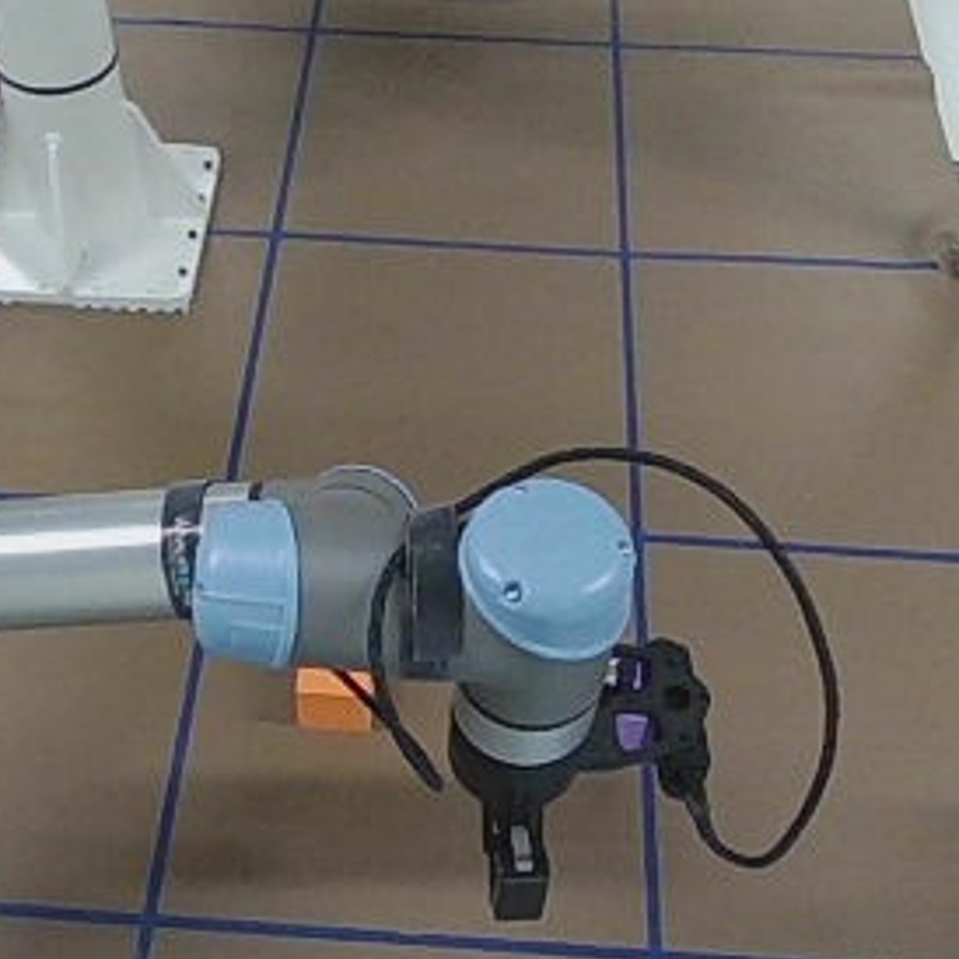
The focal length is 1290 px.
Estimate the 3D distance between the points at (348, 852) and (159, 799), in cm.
16.6
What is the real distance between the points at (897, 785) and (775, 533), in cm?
27.2
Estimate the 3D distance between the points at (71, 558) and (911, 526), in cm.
86.8
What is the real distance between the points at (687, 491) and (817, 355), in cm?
24.7
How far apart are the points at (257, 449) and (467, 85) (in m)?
0.643
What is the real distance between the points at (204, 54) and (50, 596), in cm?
119.5
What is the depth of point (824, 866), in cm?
104.9
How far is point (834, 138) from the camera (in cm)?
158.5
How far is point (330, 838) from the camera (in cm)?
105.9
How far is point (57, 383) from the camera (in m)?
1.347
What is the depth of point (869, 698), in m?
1.139
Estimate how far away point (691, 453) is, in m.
1.306
